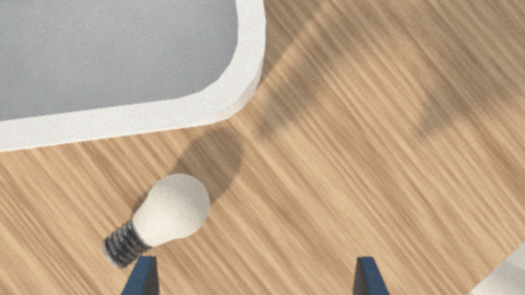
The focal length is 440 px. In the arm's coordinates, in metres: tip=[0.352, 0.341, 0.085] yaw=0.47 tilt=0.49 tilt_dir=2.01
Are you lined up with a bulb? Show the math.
Bulb: pixel (159, 219)
Spot straight below the gripper: (256, 235)
Offset right in the image ≈ -0.033 m
Offset up in the image ≈ 0.011 m
Image right, in the arm's axes = (cos(yaw), sin(yaw)) = (cos(0.47), sin(0.47)) = (0.892, 0.453)
Image up, in the arm's axes = (-sin(yaw), cos(yaw)) = (-0.453, 0.892)
Move = offset right * image right + offset up * image up = -0.033 * (0.892, 0.453) + 0.011 * (-0.453, 0.892) = (-0.034, -0.005) m
Target = tip + move = (0.352, 0.341) + (-0.034, -0.005) = (0.318, 0.336) m
Length of the move = sqrt((-0.034)^2 + (-0.005)^2) = 0.034 m
Lined up (within 0.02 m)? 0.034 >= 0.02, so no
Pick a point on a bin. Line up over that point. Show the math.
Bin: pixel (127, 11)
Spot straight below the gripper: (256, 235)
Offset right in the image ≈ -0.054 m
Offset up in the image ≈ 0.089 m
Image right, in the arm's axes = (cos(yaw), sin(yaw)) = (cos(0.47), sin(0.47)) = (0.892, 0.453)
Image up, in the arm's axes = (-sin(yaw), cos(yaw)) = (-0.453, 0.892)
Move = offset right * image right + offset up * image up = -0.054 * (0.892, 0.453) + 0.089 * (-0.453, 0.892) = (-0.088, 0.055) m
Target = tip + move = (0.352, 0.341) + (-0.088, 0.055) = (0.264, 0.396) m
Length of the move = sqrt((-0.088)^2 + 0.055^2) = 0.104 m
Lined up before the move (within 0.02 m)? 0.104 >= 0.02, so no
